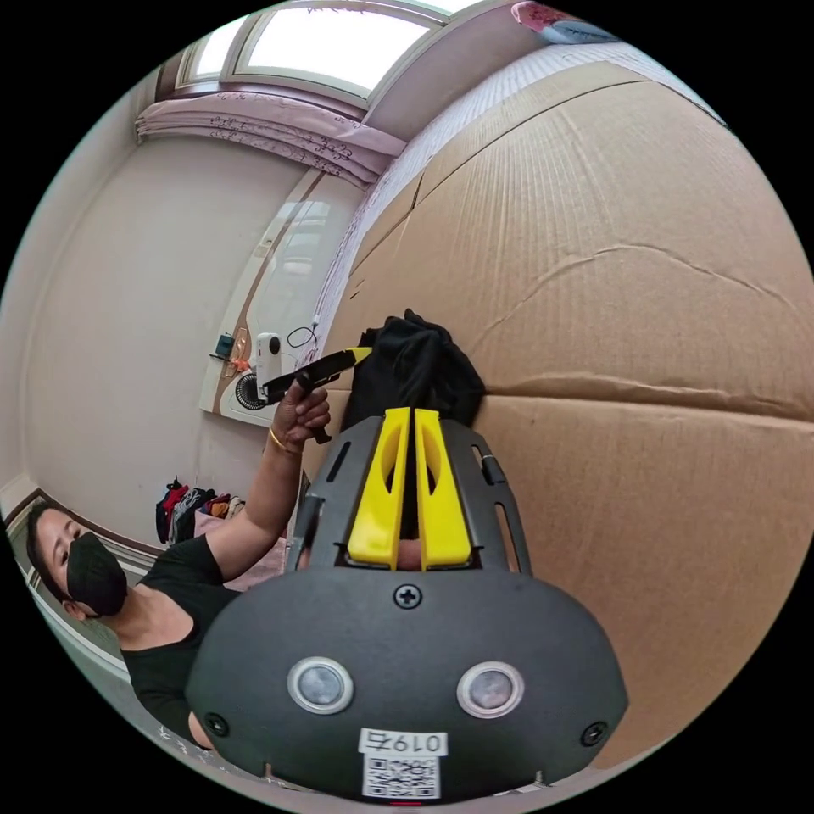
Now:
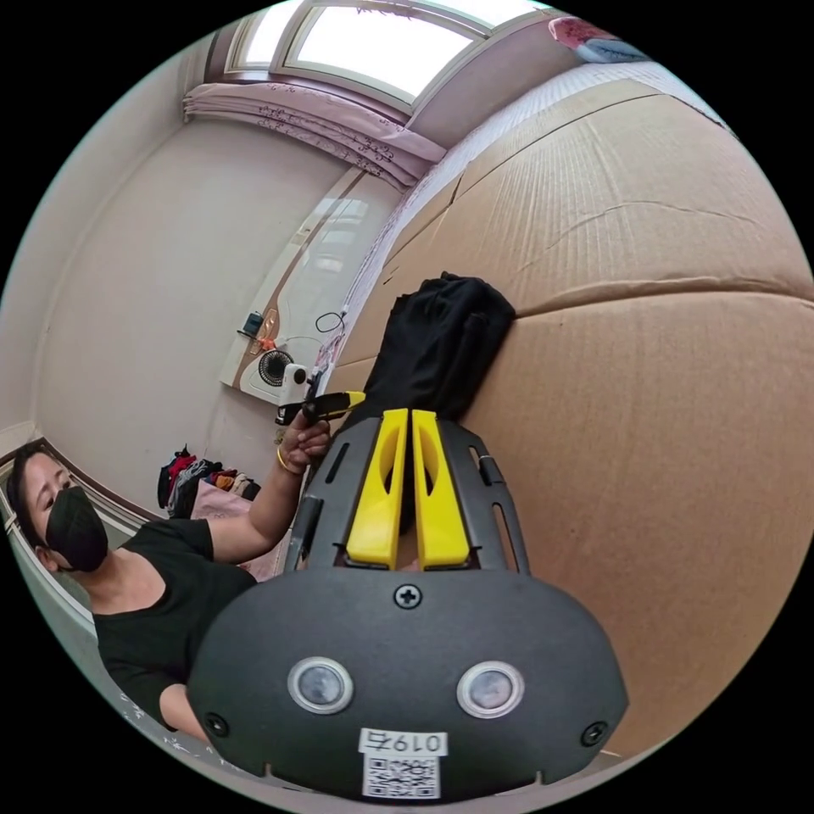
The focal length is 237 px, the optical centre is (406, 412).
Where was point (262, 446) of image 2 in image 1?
[250, 466]
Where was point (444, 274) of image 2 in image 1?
[408, 313]
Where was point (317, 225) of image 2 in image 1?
[280, 232]
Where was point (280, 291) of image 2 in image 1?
[248, 308]
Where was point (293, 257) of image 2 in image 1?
[258, 270]
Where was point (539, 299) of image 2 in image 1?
[511, 378]
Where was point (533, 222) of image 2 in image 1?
[505, 256]
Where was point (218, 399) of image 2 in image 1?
[201, 427]
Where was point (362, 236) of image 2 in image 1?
[326, 240]
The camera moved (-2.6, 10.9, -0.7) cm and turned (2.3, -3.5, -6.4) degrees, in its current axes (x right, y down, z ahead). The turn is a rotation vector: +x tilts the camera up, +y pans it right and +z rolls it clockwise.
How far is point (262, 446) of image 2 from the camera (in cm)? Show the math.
Same point in image 1: (250, 466)
Lens distortion: too large to triangulate
Depth ≈ 189.1 cm
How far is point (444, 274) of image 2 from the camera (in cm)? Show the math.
Same point in image 1: (408, 313)
Lens distortion: too large to triangulate
Depth ≈ 40.0 cm
